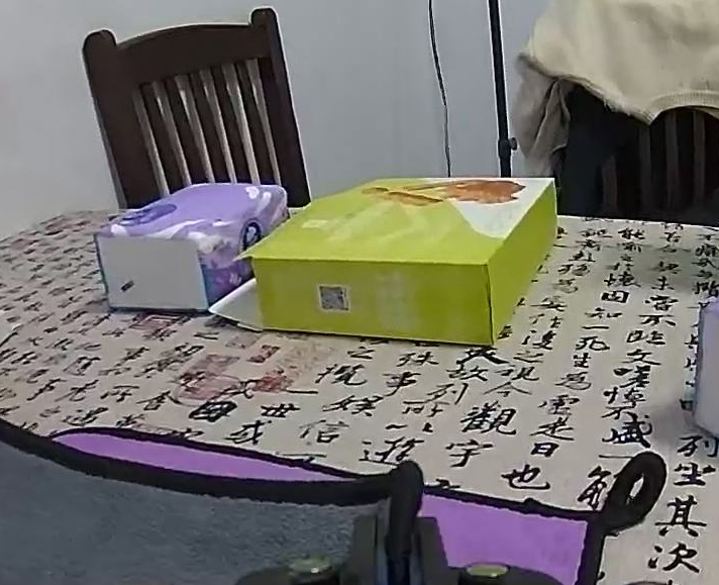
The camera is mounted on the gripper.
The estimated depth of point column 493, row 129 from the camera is 178.7 cm.
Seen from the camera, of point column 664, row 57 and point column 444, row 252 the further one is point column 664, row 57.
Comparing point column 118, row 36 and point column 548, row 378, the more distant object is point column 118, row 36.
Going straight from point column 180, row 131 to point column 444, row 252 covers 79.8 cm.
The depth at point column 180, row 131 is 112.6 cm.
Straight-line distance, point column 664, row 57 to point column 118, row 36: 90.5 cm.
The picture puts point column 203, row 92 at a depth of 117.3 cm.
